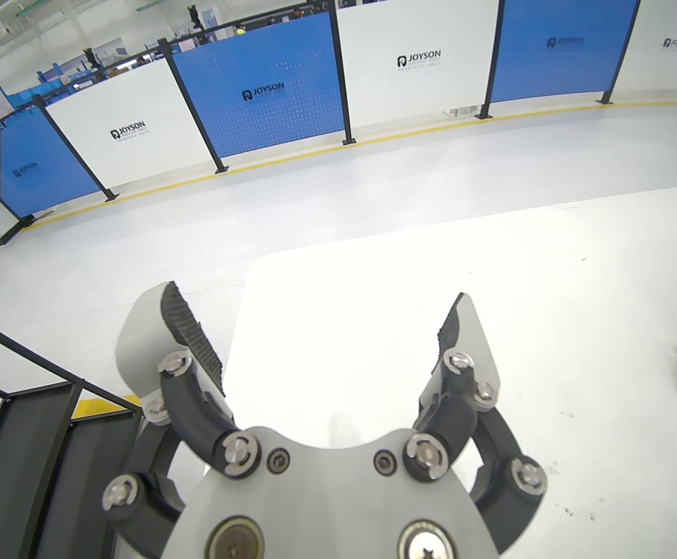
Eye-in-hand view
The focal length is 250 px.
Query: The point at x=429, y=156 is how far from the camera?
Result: 2.188 m
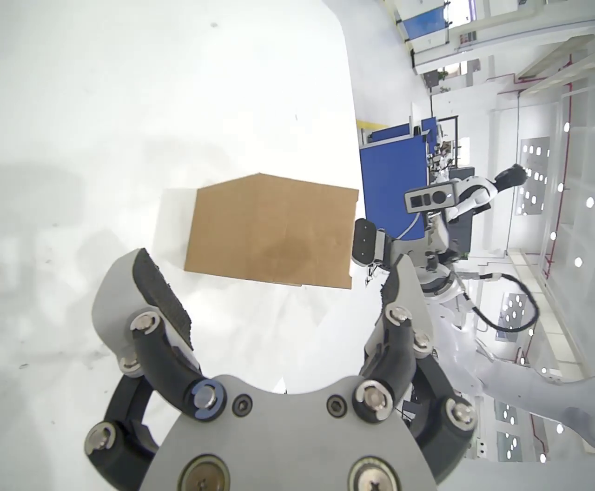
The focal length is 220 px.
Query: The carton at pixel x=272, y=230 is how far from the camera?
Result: 0.164 m
